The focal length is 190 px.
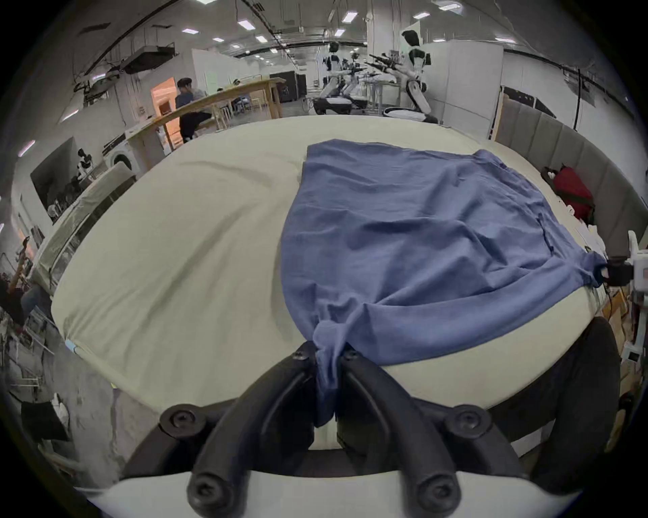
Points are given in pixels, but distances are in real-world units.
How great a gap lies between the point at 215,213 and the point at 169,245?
8.6cm

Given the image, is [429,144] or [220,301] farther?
[429,144]

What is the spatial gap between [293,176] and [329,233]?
6.94 inches

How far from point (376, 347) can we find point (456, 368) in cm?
8.3

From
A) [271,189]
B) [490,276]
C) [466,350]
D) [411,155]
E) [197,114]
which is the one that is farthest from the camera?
[197,114]

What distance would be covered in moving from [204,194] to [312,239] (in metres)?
0.26

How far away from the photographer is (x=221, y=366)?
13.2 centimetres

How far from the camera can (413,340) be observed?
0.13 metres

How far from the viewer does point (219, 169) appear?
0.39 meters

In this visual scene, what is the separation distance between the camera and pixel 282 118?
2.705 ft

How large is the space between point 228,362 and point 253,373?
24 millimetres

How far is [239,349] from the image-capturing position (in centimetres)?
14.2

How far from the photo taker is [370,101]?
10.851 ft

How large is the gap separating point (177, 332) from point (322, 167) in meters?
0.32

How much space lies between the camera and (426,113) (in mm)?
1777

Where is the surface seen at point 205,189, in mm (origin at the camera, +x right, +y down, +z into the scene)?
(-239, -142, 323)

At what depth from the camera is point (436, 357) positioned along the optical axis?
128 millimetres

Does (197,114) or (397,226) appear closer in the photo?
(397,226)

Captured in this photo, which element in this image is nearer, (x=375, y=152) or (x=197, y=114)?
(x=375, y=152)

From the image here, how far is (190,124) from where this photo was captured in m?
1.75

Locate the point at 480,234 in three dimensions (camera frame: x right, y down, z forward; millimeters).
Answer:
(198, -32, 191)

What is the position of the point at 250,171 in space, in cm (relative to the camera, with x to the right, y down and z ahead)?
(-15.2, -18.4, 35.1)

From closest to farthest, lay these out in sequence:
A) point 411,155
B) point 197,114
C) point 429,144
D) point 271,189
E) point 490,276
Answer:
point 490,276 < point 271,189 < point 411,155 < point 429,144 < point 197,114
